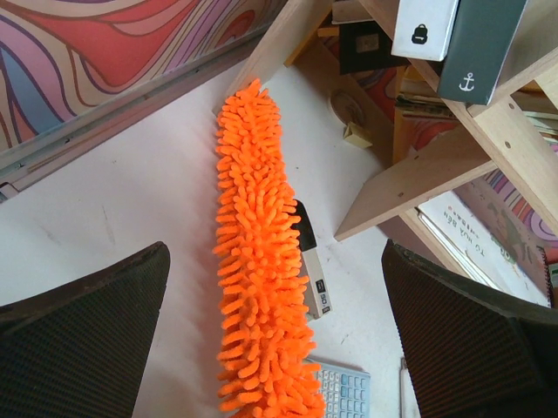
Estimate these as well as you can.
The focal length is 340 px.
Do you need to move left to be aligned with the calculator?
nope
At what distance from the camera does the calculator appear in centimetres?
40.4 cm
